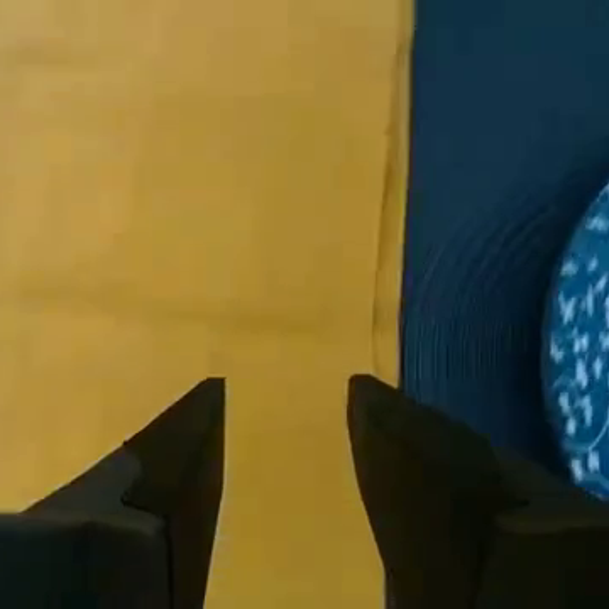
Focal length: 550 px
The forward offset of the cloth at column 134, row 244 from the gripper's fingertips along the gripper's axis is 5 in.
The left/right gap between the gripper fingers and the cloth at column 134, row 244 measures 2 in left.
